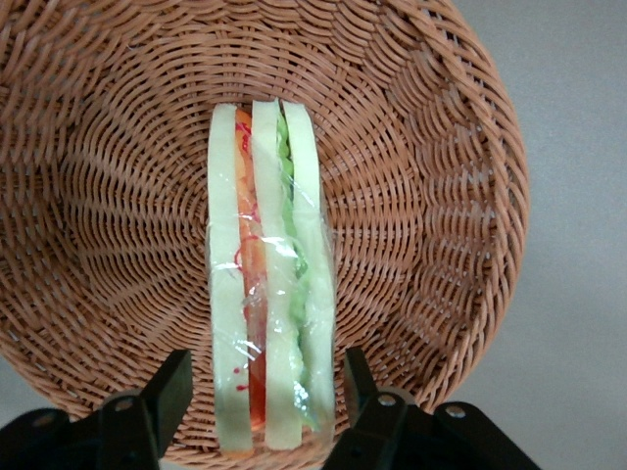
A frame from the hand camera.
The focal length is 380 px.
1. does the spot at pixel (x=426, y=433) exceed 3.2 inches in distance from the camera
(yes/no)
yes
2. How far is the spot at pixel (x=104, y=133) located from the spot at pixel (x=571, y=312), in inches?
approximately 12.3 inches
3. What's the depth of the spot at pixel (x=559, y=412) in this frame, in inches?
approximately 11.0 inches
4. What depth would a depth sensor at the camera report for the spot at pixel (x=571, y=312), in inches?
approximately 10.0 inches
5. At what distance from the camera does the spot at pixel (x=339, y=349) appear, in inches?
approximately 9.8 inches
6. What's the distance from my viewpoint to the spot at pixel (x=198, y=233), in inches?
approximately 9.0 inches
7. What's the camera depth reading for the spot at pixel (x=168, y=264), in inches?
approximately 9.3 inches
8. how about the spot at pixel (x=104, y=133), is it farther than 20 inches from the camera
(yes/no)
no
